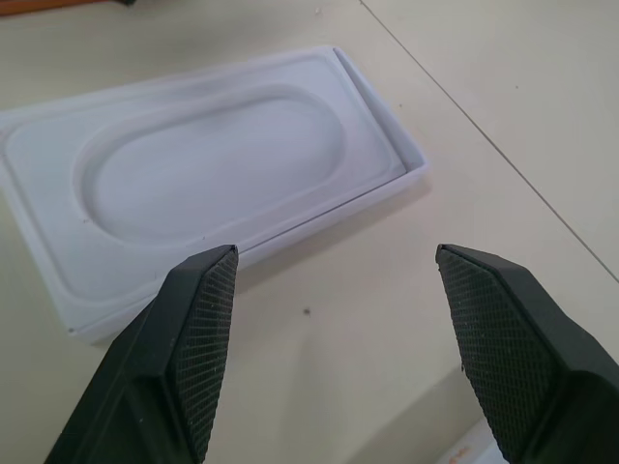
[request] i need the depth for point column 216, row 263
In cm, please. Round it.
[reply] 9cm
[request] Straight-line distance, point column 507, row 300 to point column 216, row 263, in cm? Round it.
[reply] 6cm
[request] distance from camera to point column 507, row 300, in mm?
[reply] 69mm
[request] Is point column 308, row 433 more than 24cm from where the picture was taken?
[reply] no
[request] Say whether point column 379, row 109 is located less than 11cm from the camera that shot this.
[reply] no
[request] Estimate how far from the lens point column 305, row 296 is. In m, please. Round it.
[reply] 0.16m
